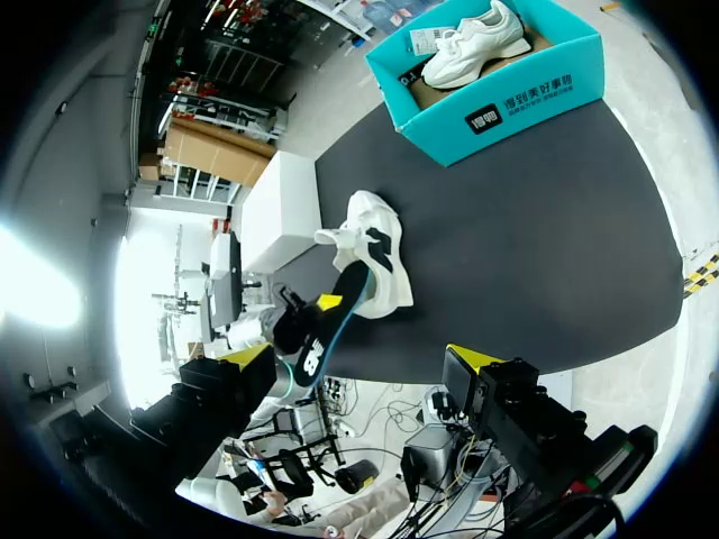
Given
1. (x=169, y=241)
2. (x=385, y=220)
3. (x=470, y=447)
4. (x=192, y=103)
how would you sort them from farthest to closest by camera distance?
1. (x=169, y=241)
2. (x=192, y=103)
3. (x=470, y=447)
4. (x=385, y=220)

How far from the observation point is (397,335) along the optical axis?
0.490 metres

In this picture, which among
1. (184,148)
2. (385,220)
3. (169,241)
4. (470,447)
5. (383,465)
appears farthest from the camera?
(169,241)

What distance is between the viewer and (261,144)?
9.713ft

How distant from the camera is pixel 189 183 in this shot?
372.6 cm

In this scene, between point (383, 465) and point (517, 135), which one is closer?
point (517, 135)

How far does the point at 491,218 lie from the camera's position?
0.358 meters

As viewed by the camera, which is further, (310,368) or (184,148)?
(184,148)

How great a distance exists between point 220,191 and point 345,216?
16.220 ft

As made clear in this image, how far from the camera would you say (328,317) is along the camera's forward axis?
381 mm

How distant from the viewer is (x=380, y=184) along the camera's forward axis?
54.9cm

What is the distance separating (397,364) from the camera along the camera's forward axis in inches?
19.08

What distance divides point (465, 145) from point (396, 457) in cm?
185.7

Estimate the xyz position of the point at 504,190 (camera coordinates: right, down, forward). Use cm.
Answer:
(24.6, -12.8, 33.9)

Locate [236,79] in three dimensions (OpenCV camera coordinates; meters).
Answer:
(-2.198, -3.287, 2.793)

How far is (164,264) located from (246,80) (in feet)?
12.072

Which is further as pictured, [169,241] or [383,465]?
[169,241]

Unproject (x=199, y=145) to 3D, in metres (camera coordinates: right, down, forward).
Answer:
(-2.247, -1.666, 2.435)

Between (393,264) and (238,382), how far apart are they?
1.353 feet

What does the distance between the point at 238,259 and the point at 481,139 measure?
5.741ft

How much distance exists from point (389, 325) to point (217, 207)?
200.93 inches

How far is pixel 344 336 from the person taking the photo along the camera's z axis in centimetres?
61.2

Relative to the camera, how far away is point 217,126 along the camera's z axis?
8.206 ft
